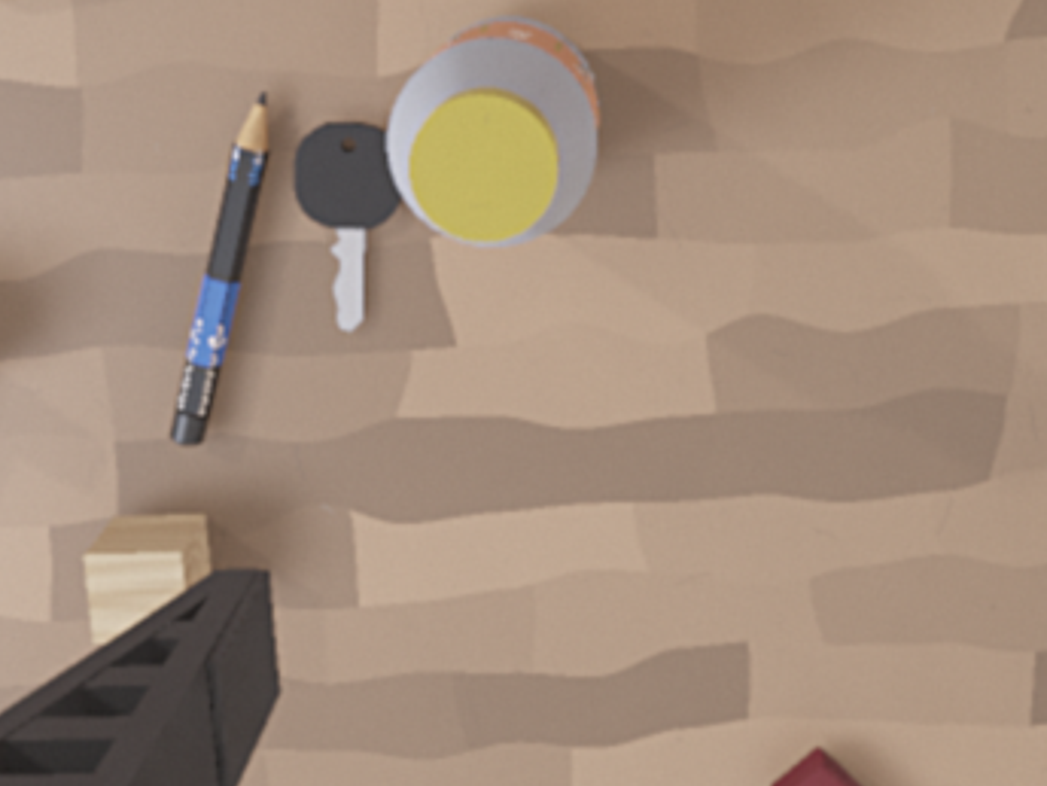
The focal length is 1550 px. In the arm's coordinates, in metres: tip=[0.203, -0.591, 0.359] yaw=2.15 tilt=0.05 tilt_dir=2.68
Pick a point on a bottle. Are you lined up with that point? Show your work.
Bottle: at (497, 132)
Going straight down, the gripper lands at: (627, 119)
Gap right in the picture ≈ -0.027 m
Gap up in the picture ≈ 0.012 m
Picture right, in the arm's axes = (cos(yaw), sin(yaw)) = (cos(2.15), sin(2.15)) = (-0.547, 0.837)
Picture up, in the arm's axes = (-sin(yaw), cos(yaw)) = (-0.837, -0.547)
Move = gap right × picture right + gap up × picture up = -0.027 × (-0.547, 0.837) + 0.012 × (-0.837, -0.547) = (0.005, -0.029) m
New position = tip + move = (0.203, -0.591) + (0.005, -0.029) = (0.208, -0.620) m
Distance to move = √(0.005² + (-0.029)²) = 0.029 m
Lined up (within 0.02 m)? 0.029 ≥ 0.02, so no
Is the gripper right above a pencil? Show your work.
Pencil: at (223, 278)
Going straight down, the gripper lands at: (627, 119)
Gap right in the picture ≈ -0.106 m
Gap up in the picture ≈ -0.037 m
Picture right, in the arm's axes = (cos(yaw), sin(yaw)) = (cos(2.15), sin(2.15)) = (-0.547, 0.837)
Picture up, in the arm's axes = (-sin(yaw), cos(yaw)) = (-0.837, -0.547)
Move = gap right × picture right + gap up × picture up = -0.106 × (-0.547, 0.837) + (-0.037) × (-0.837, -0.547) = (0.089, -0.068) m
New position = tip + move = (0.203, -0.591) + (0.089, -0.068) = (0.292, -0.659) m
Distance to move = √(0.089² + (-0.068)²) = 0.112 m
Lined up (within 0.02 m)? 0.112 ≥ 0.02, so no
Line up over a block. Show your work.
Block: at (141, 568)
Going straight down, the gripper lands at: (627, 119)
Gap right in the picture ≈ -0.129 m
Gap up in the picture ≈ -0.110 m
Picture right, in the arm's axes = (cos(yaw), sin(yaw)) = (cos(2.15), sin(2.15)) = (-0.547, 0.837)
Picture up, in the arm's axes = (-sin(yaw), cos(yaw)) = (-0.837, -0.547)
Move = gap right × picture right + gap up × picture up = -0.129 × (-0.547, 0.837) + (-0.110) × (-0.837, -0.547) = (0.163, -0.048) m
New position = tip + move = (0.203, -0.591) + (0.163, -0.048) = (0.366, -0.639) m
Distance to move = √(0.163² + (-0.048)²) = 0.170 m
Lined up before moving (within 0.02 m)? 0.170 ≥ 0.02, so no
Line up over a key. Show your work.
Key: at (345, 199)
Going straight down, the gripper lands at: (627, 119)
Gap right in the picture ≈ -0.073 m
Gap up in the picture ≈ -0.019 m
Picture right, in the arm's axes = (cos(yaw), sin(yaw)) = (cos(2.15), sin(2.15)) = (-0.547, 0.837)
Picture up, in the arm's axes = (-sin(yaw), cos(yaw)) = (-0.837, -0.547)
Move = gap right × picture right + gap up × picture up = -0.073 × (-0.547, 0.837) + (-0.019) × (-0.837, -0.547) = (0.056, -0.051) m
New position = tip + move = (0.203, -0.591) + (0.056, -0.051) = (0.259, -0.642) m
Distance to move = √(0.056² + (-0.051)²) = 0.076 m
Lined up before moving (within 0.02 m)? 0.076 ≥ 0.02, so no
